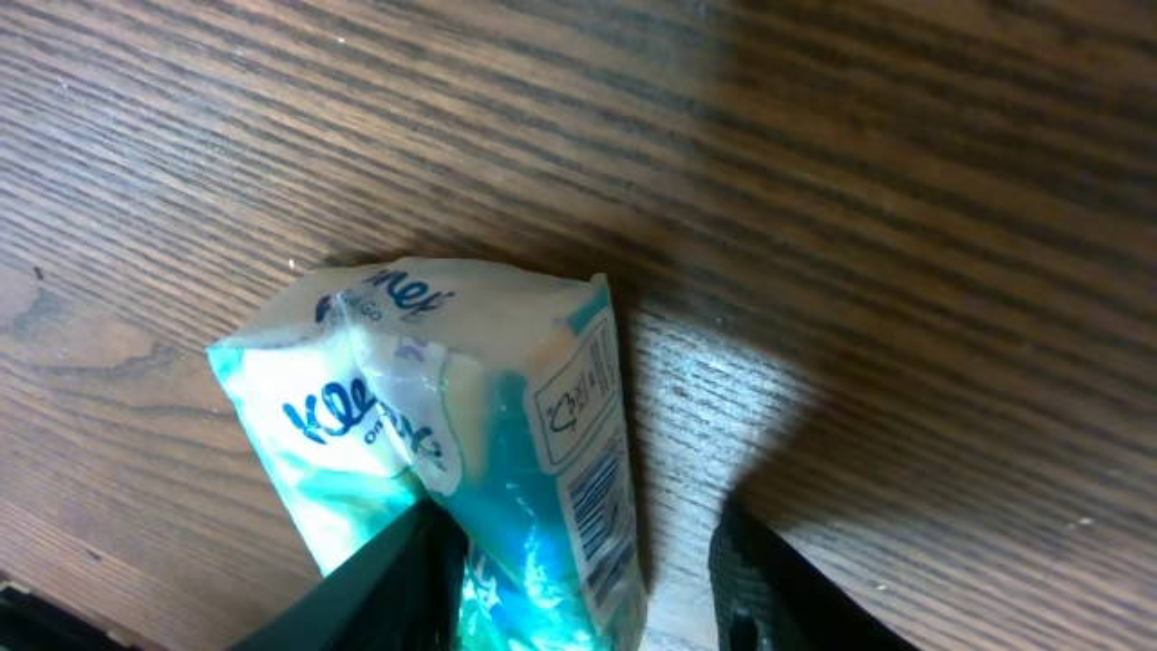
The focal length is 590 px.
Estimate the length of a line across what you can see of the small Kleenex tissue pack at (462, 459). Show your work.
Actual size ≈ 5.2 cm
Endpoints: (272, 479), (626, 442)
Size in the image = sqrt((626 - 272)^2 + (479 - 442)^2) = 356 px
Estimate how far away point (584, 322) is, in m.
0.072
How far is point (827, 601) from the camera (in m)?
0.063
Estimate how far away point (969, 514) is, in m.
0.080
